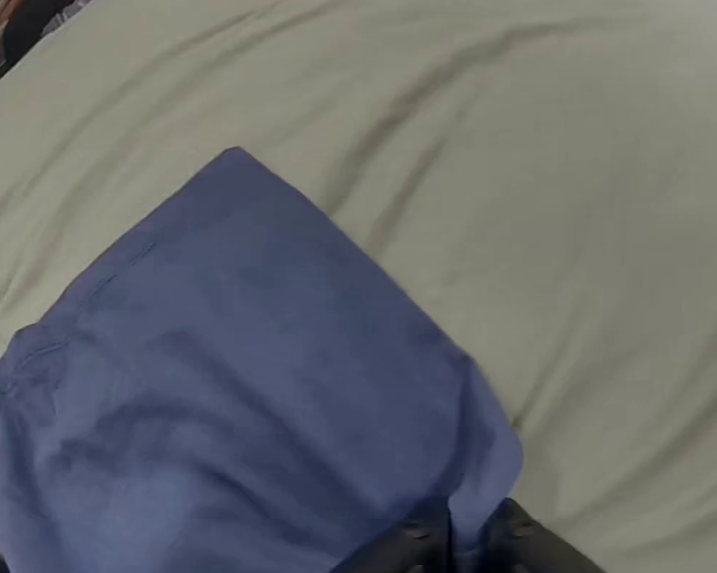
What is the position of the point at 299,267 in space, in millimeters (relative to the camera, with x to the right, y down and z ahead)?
(-20, -6, 140)

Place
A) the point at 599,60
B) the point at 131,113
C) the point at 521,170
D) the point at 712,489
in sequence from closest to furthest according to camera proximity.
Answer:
the point at 712,489
the point at 521,170
the point at 599,60
the point at 131,113

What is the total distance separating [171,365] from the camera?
0.441 ft

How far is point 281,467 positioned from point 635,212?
16.1cm

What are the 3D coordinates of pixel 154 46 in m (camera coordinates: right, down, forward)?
(-0.208, -0.228, 0.331)

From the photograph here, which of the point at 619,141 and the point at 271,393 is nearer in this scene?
the point at 271,393

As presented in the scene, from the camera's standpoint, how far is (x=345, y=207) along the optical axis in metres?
0.162

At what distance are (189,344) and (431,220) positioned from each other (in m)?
0.097

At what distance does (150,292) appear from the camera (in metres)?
0.149

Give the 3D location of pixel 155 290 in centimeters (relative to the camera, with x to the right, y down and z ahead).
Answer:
(-7.8, 0.0, 14.9)

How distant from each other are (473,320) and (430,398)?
2.9 centimetres

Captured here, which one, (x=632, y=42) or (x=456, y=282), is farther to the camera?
(x=632, y=42)

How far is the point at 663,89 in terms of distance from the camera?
0.184 metres

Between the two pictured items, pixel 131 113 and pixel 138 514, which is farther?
pixel 131 113

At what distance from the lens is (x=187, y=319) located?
14.0 centimetres

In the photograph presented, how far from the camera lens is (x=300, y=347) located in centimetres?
12.8

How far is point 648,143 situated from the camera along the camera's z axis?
6.24 inches

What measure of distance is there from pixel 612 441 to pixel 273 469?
0.104 metres

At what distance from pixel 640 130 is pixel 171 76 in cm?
31.1

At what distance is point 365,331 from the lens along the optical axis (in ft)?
0.417

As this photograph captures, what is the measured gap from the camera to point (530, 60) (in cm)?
20.8

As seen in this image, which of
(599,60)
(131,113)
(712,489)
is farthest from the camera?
(131,113)

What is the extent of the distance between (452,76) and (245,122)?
0.112 m
